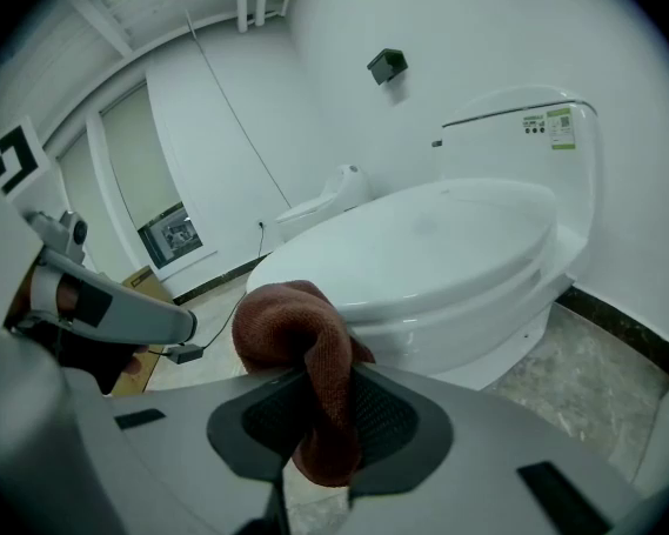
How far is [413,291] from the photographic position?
10.9 centimetres

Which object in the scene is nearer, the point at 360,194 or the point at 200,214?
the point at 360,194

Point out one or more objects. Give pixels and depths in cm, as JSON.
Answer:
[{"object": "red-brown cloth", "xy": [295, 328], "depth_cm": 9.6}]

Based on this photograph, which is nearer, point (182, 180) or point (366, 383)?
point (366, 383)

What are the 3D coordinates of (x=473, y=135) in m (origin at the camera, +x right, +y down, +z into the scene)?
(0.333, -0.321, 0.306)

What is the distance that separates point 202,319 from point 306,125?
2004 mm

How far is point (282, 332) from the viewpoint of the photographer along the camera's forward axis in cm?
9.5

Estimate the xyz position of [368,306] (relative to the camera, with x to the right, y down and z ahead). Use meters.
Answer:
(0.022, 0.025, 0.113)

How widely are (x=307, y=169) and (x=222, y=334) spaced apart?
163.6 centimetres

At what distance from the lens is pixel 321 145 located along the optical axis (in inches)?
64.00

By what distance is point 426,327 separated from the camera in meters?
0.11

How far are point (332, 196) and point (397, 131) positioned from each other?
0.55m

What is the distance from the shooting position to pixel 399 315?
0.11 m

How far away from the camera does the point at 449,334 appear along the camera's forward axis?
0.11m

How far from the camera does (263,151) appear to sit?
59.12 inches

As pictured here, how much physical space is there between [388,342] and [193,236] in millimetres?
2132

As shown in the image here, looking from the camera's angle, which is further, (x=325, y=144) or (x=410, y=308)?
(x=325, y=144)

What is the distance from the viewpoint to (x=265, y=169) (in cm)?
156.7
